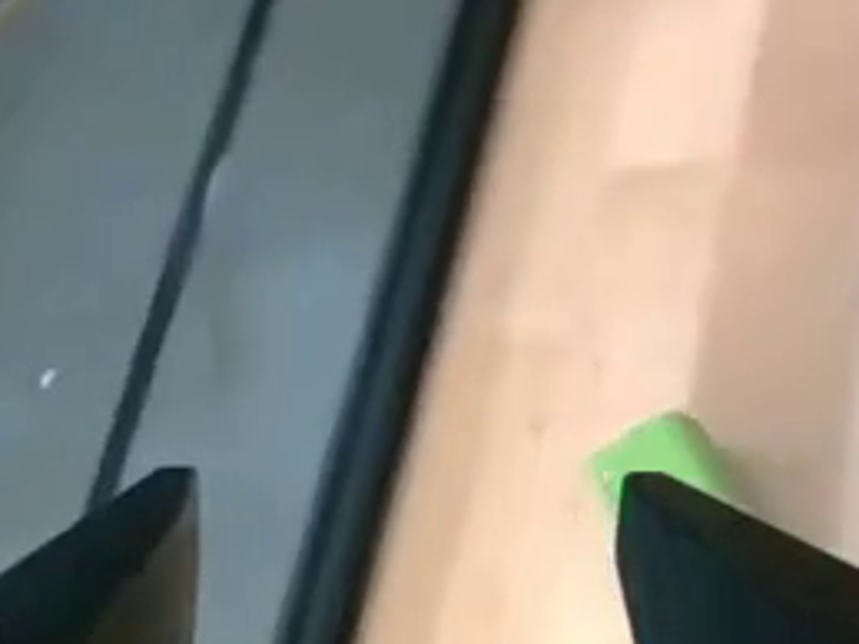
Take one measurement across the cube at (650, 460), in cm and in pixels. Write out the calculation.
Real size ≈ 3.4 cm
Edge pixels: (591, 463), (721, 457)
Apparent size = √((721 − 591)² + (463 − 457)²) = 130 px
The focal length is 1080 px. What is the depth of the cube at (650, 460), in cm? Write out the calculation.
Depth = focal length × real size / apparent size = 1080 × 3.4 / 130 = 28.2 cm
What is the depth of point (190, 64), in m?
2.255
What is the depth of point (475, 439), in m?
0.364
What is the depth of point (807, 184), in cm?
32.1
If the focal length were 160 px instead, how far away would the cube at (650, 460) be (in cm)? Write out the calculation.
Depth = focal length × real size / apparent size = 160 × 3.4 / 130 = 4.2 cm
